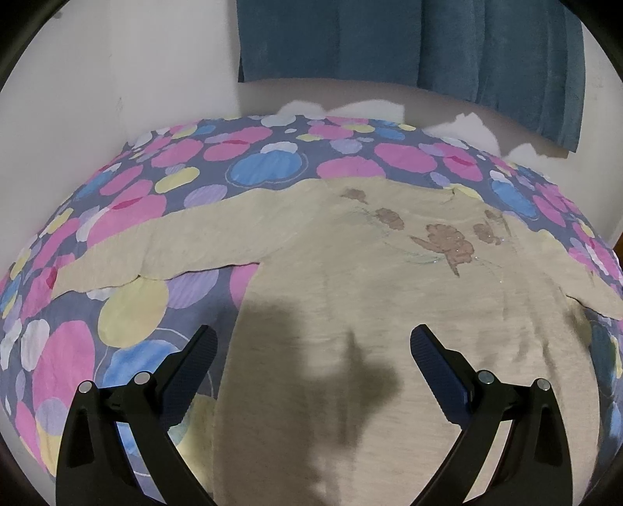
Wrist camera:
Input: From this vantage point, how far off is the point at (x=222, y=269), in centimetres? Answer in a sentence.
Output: Along the camera's viewing axis, the point at (x=222, y=269) is 25.1 cm out.
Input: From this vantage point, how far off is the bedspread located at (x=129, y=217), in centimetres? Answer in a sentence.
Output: Along the camera's viewing axis, the bedspread located at (x=129, y=217) is 32.6 cm out.
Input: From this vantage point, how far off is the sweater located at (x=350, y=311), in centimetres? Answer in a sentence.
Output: Along the camera's viewing axis, the sweater located at (x=350, y=311) is 20.9 cm out.
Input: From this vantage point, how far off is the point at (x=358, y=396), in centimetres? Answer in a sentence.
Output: Along the camera's viewing axis, the point at (x=358, y=396) is 15.3 cm out.
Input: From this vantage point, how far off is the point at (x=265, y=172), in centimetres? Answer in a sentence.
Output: Along the camera's viewing axis, the point at (x=265, y=172) is 41.1 cm out.
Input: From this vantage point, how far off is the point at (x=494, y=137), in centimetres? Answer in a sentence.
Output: Along the camera's viewing axis, the point at (x=494, y=137) is 61.2 cm out.
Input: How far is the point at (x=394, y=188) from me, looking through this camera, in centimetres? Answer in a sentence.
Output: Seen from the camera, the point at (x=394, y=188) lies at a depth of 37.6 cm.
